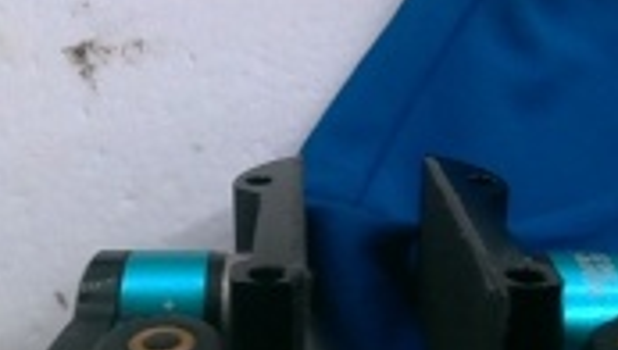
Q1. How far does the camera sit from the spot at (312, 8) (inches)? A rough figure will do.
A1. Around 6 inches

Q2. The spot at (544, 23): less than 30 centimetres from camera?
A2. Yes

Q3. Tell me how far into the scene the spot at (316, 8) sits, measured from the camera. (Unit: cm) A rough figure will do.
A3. Around 15 centimetres

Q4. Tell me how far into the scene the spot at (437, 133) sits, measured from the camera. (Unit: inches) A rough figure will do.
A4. Around 5 inches

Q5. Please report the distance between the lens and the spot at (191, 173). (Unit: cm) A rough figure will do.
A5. Around 12 centimetres

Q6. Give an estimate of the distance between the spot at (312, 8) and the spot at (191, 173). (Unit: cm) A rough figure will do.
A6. Around 4 centimetres

